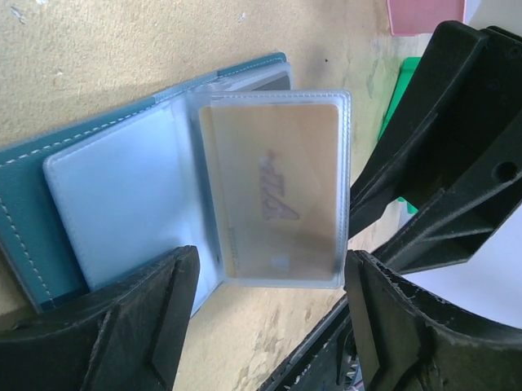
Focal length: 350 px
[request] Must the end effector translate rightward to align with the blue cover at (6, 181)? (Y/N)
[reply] N
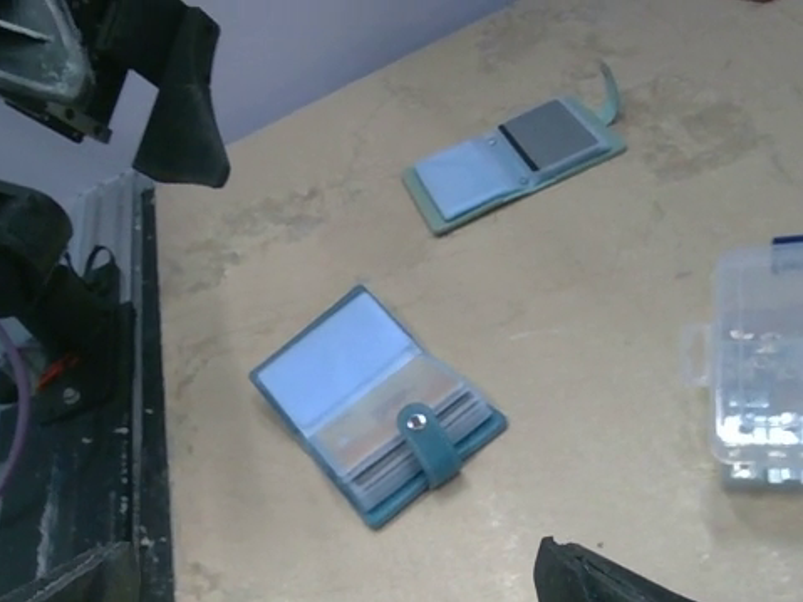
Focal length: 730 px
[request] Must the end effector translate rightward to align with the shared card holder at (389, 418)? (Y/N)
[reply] Y
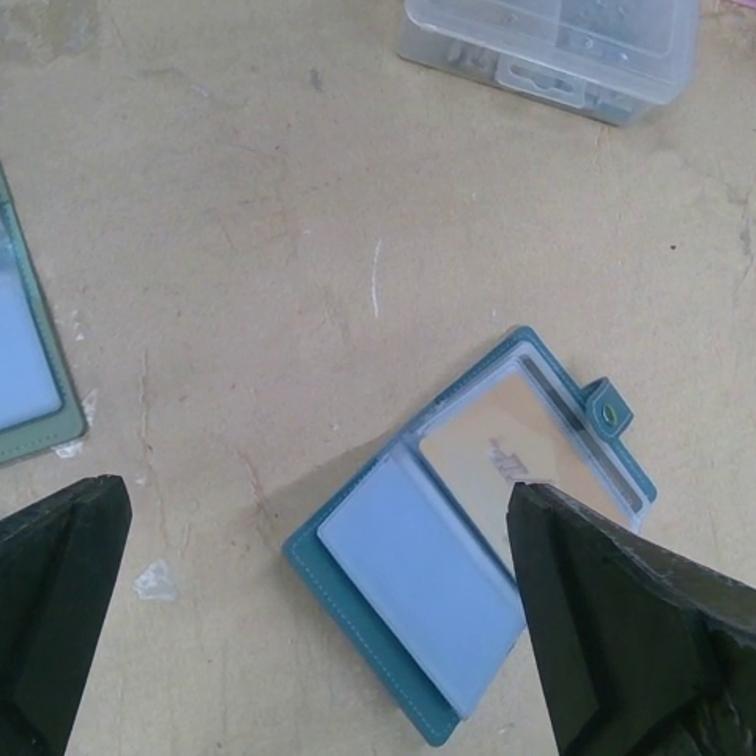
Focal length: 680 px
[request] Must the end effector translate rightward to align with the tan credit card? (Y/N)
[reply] Y
